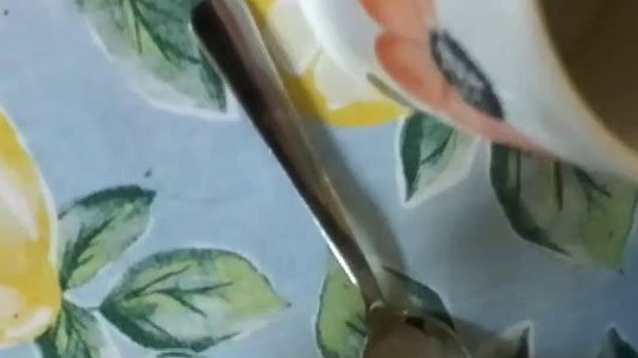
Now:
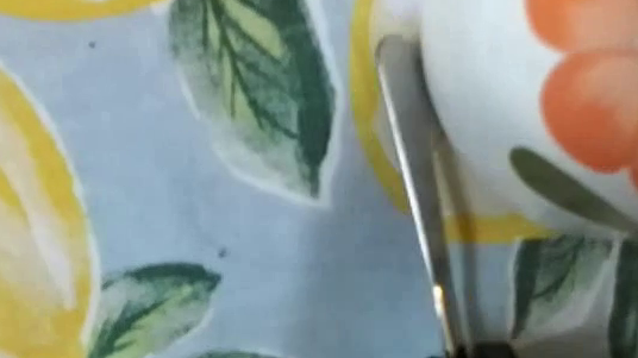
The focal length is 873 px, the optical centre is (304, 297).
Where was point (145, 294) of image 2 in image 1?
[95, 216]
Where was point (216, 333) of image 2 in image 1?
[158, 237]
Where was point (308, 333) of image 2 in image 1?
[235, 224]
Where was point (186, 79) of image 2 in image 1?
[94, 27]
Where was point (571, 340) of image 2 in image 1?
[459, 192]
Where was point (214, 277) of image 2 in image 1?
[150, 193]
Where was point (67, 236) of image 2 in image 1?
[20, 181]
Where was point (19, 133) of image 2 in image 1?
out of view
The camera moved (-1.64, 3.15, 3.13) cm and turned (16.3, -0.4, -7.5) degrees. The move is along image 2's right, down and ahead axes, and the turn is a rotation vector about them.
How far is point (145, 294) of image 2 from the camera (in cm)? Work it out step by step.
In image 1: (95, 216)
Lens distortion: small
Corrected for the turn = (95, 216) rotated by (-16.3, 0.4, 7.5) degrees = (95, 439)
Parallax in y = 439 - 294 = 145 px
Pixels from centre = 439 - 297 = 142 px
Depth = (focal length * move down - pixels from centre * move ahead) / parallax = (873 * 3.15 - 142 * 3.13) / 145 = (2749.95 - 444.46) / 145 = 2305.49 / 145 = 15.9 cm
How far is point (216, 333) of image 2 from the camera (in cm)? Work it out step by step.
In image 1: (158, 237)
Lens distortion: small
Corrected for the turn = (158, 237) rotated by (-16.3, 0.4, 7.5) degrees = (154, 469)
Parallax in y = 469 - 333 = 136 px
Pixels from centre = 469 - 297 = 172 px
Depth = (focal length * move down - pixels from centre * move ahead) / parallax = (873 * 3.15 - 172 * 3.13) / 136 = (2749.95 - 538.36) / 136 = 2211.59 / 136 = 16.3 cm
